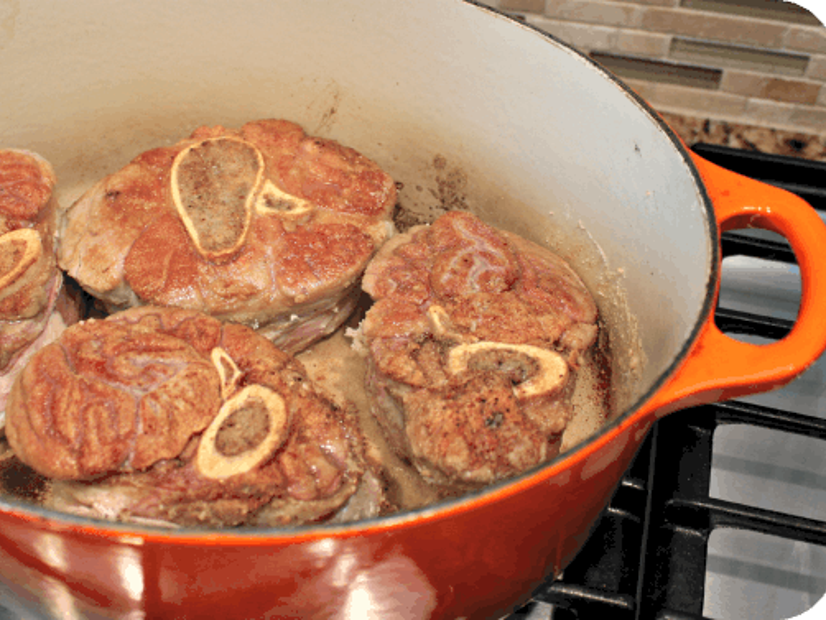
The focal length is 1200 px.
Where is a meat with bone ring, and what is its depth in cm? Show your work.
Position in the image: (188, 425)
Endpoints: (13, 388), (375, 474)
Span in the image = √((375 − 13)² + (474 − 388)²) = 372 px
Physical span ≈ 11.0 cm
Depth = focal length × physical span / span in the image = 1200 × 11.0 / 372 = 35.5 cm
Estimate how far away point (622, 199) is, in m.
0.410
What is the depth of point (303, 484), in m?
0.350
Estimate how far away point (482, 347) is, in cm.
38.2
